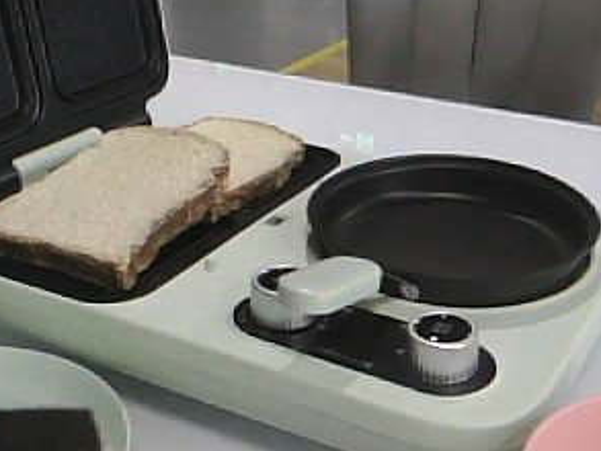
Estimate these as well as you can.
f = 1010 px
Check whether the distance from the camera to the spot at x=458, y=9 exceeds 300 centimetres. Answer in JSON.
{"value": false}
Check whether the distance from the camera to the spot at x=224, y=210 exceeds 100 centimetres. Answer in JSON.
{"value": false}
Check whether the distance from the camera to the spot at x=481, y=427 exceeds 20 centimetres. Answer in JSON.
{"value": true}
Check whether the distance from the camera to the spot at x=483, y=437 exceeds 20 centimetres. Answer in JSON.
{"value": true}
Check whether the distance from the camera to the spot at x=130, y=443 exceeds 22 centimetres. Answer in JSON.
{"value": true}
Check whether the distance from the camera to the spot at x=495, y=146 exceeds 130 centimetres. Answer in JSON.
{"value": false}
